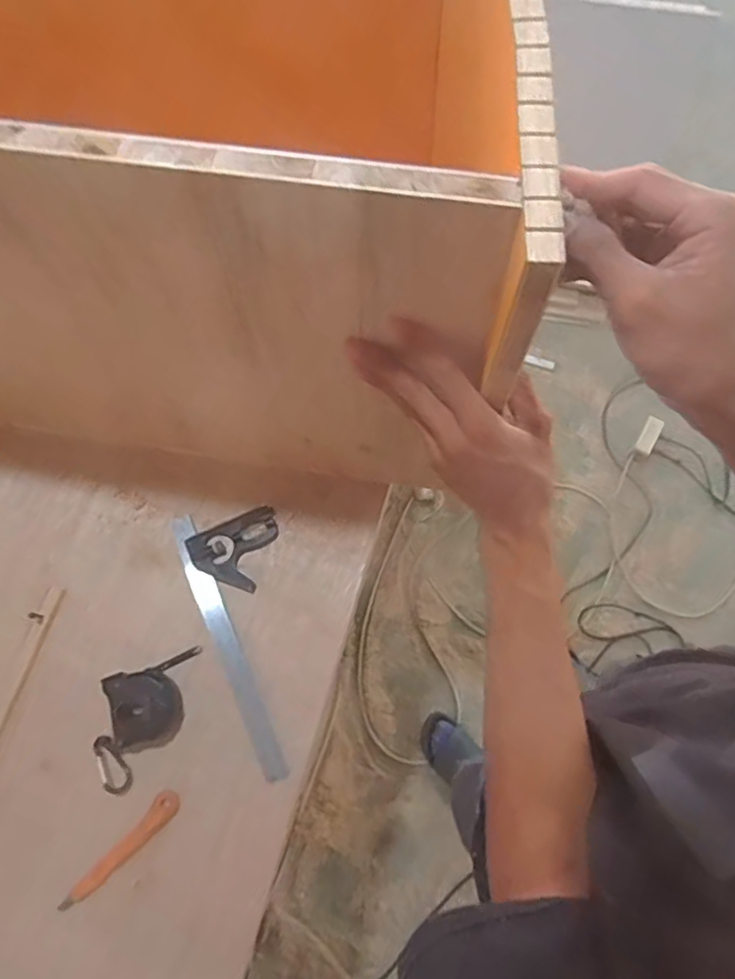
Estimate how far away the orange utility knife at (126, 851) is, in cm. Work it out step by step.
Edge pixels: (174, 791), (64, 910)
Actual span parallel to the image plane ≈ 16.3 cm
Apparent span = √((174 - 64)² + (910 - 791)²) = 162 px
Focal length ≈ 610 px
Depth = focal length · actual span / apparent span = 610 · 16.3 / 162 = 61.4 cm
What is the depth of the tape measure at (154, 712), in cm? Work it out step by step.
Edge pixels: (199, 647), (108, 793)
Actual span parallel to the image plane ≈ 18.0 cm
Apparent span = √((199 - 108)² + (793 - 647)²) = 172 px
Depth = focal length · actual span / apparent span = 610 · 18.0 / 172 = 63.8 cm
